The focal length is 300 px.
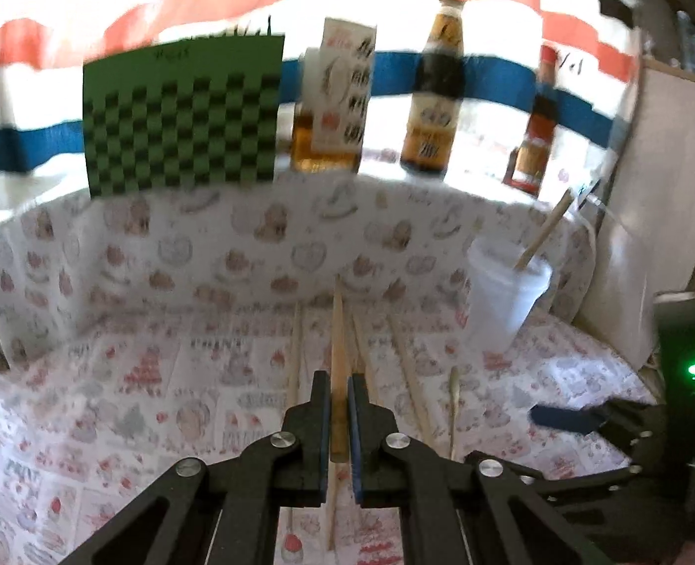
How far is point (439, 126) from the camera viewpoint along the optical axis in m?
0.30

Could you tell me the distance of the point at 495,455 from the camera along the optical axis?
0.19m

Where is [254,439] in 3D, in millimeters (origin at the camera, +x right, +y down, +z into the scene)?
(-66, 111, 189)

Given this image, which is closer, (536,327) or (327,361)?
(327,361)

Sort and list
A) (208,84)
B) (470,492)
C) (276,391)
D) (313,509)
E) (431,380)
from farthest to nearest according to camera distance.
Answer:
1. (431,380)
2. (276,391)
3. (208,84)
4. (313,509)
5. (470,492)

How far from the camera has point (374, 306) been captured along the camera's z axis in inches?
13.97

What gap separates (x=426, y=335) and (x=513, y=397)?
0.12 metres

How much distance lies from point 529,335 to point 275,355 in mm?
315

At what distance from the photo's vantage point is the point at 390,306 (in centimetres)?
36.0

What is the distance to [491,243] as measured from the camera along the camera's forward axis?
1.073ft

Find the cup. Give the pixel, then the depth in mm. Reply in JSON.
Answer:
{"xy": [505, 294], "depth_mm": 264}

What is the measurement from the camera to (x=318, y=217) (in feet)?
0.94

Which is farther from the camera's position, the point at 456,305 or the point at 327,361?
the point at 456,305

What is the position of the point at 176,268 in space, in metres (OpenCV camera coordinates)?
(-0.167, -0.016, 0.265)

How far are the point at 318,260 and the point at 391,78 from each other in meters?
0.23

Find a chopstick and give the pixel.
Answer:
(338, 339)

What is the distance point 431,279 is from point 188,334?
0.930 ft

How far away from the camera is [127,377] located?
0.21 m

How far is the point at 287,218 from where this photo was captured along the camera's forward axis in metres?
0.28
